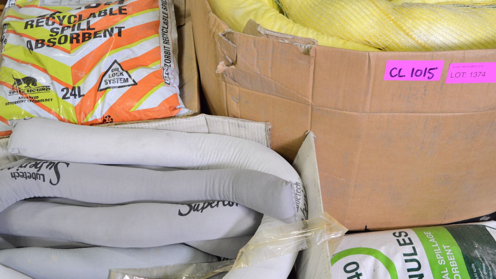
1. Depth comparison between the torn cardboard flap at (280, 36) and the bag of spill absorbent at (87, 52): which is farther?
the bag of spill absorbent
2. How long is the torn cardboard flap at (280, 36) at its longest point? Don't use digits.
twelve centimetres
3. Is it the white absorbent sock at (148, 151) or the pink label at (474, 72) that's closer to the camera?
the pink label
